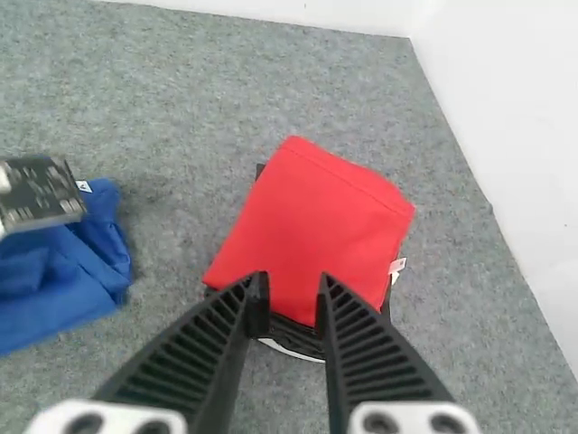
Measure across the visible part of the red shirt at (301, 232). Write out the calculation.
True size ≈ 13.6 cm
Endpoints: (244, 206), (389, 273)
Apparent size = √((389 − 244)² + (273 − 206)²) = 160 px
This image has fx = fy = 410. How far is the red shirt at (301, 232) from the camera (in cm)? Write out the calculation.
Depth = focal length × true size ÷ apparent size = 410 × 13.6 ÷ 160 = 34.9 cm
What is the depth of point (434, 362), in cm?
39.1
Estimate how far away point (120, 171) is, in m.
0.379
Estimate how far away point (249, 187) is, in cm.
41.3
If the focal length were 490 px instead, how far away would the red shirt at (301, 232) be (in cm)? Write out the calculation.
Depth = focal length × true size ÷ apparent size = 490 × 13.6 ÷ 160 = 41.6 cm
